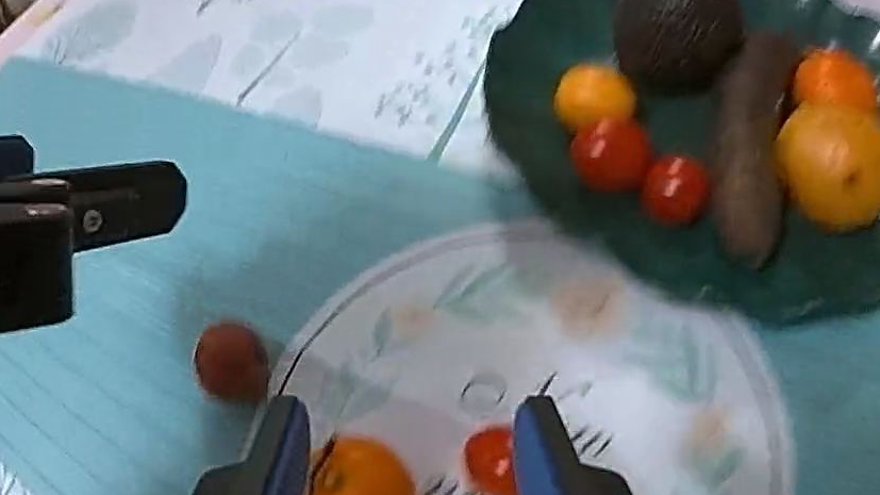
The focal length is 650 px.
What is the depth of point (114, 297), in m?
0.291
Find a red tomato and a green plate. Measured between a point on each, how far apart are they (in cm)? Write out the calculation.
Red tomato: at (611, 152), depth: about 25.3 cm
Green plate: at (824, 273), depth: about 22.1 cm
Difference across the image: about 9.6 cm
Depth difference = 25.3 - 22.1 = 3.2 cm
Total distance = sqrt(difference across the image^2 + depth difference^2) = sqrt(9.6^2 + 3.2^2) = 10.1 cm
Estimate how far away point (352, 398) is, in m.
0.242
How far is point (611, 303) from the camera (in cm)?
24.6
